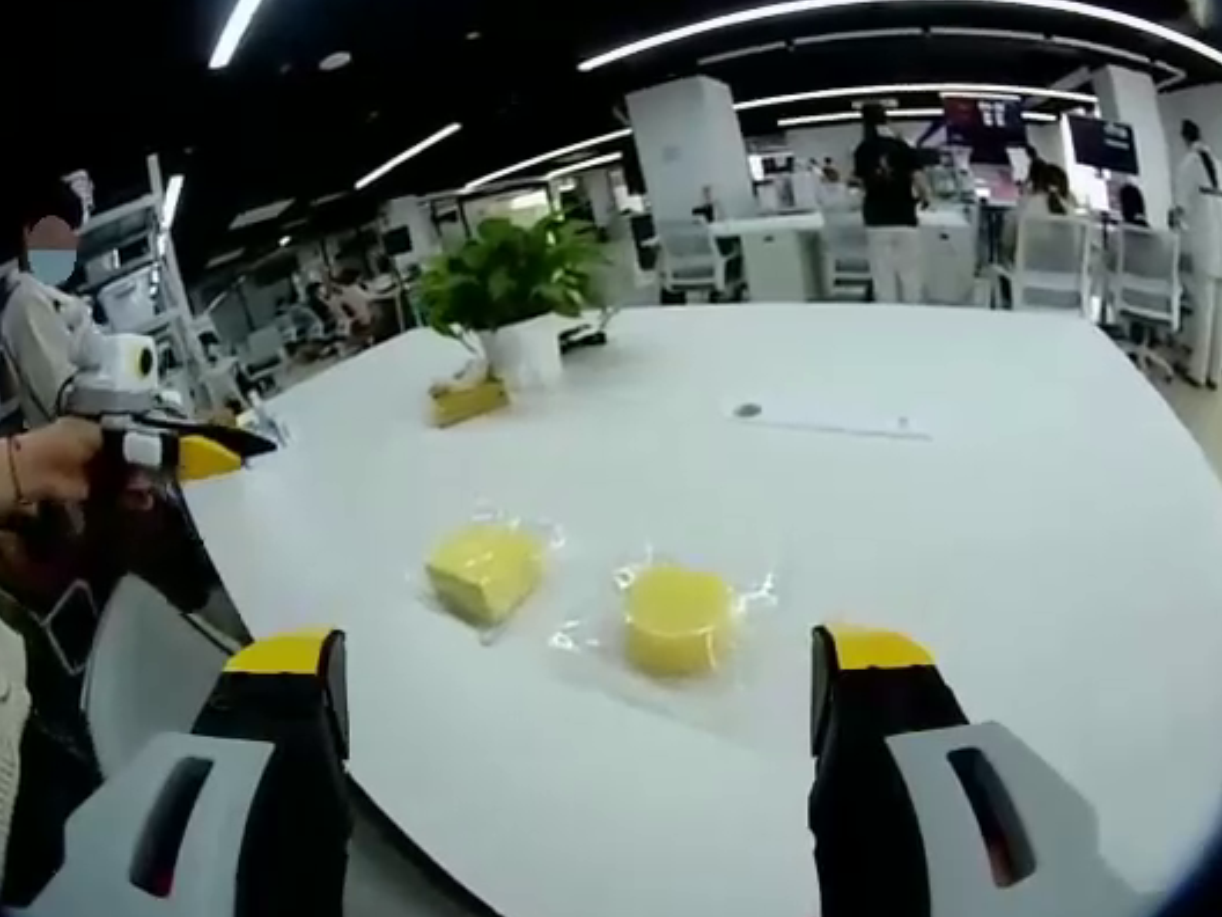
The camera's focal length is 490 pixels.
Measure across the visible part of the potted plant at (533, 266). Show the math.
Physical size ≈ 29.8 cm
Opposite edges: (472, 348), (568, 221)
Apparent size = √((568 - 472)² + (348 - 221)²) = 159 px
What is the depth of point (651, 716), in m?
0.273
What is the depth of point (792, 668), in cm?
27.6
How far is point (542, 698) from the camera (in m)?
0.306
